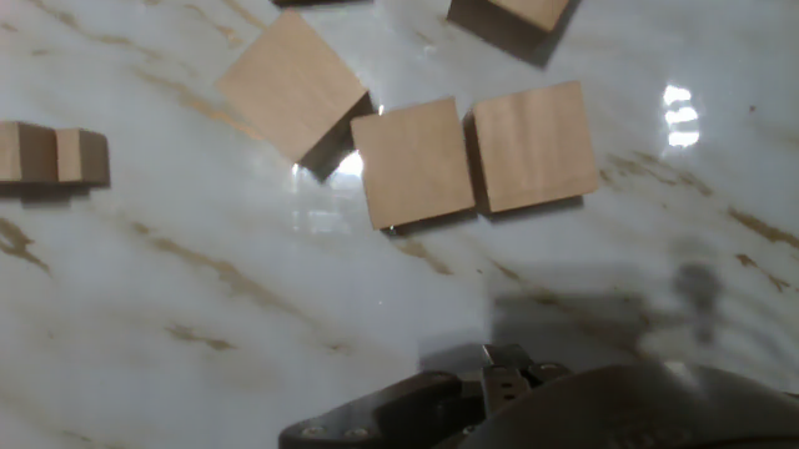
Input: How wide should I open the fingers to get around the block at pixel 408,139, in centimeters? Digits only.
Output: 5.7
